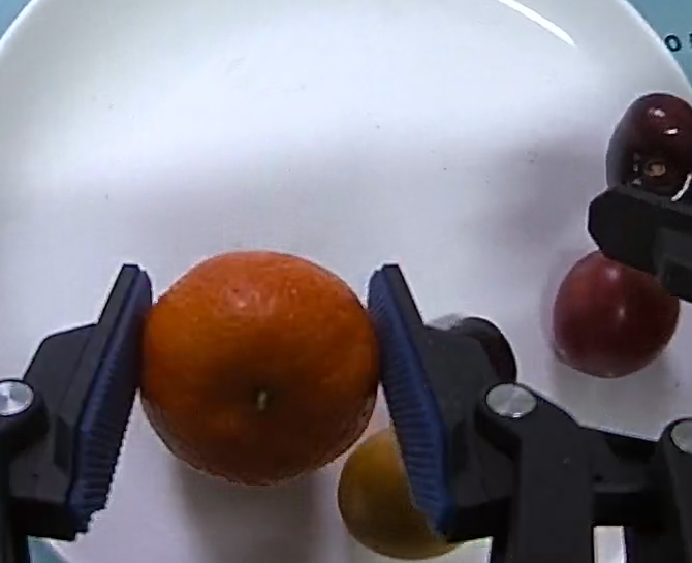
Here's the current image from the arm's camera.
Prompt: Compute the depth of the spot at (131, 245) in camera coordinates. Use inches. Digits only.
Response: 7.2

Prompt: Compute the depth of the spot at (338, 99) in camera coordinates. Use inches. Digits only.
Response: 8.1

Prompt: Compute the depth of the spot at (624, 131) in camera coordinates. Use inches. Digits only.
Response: 5.2

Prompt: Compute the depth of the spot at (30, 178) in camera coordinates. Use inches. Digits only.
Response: 6.7

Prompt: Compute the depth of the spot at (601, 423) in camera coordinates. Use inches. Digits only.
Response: 7.8

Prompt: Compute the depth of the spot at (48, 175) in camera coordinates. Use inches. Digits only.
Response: 6.8

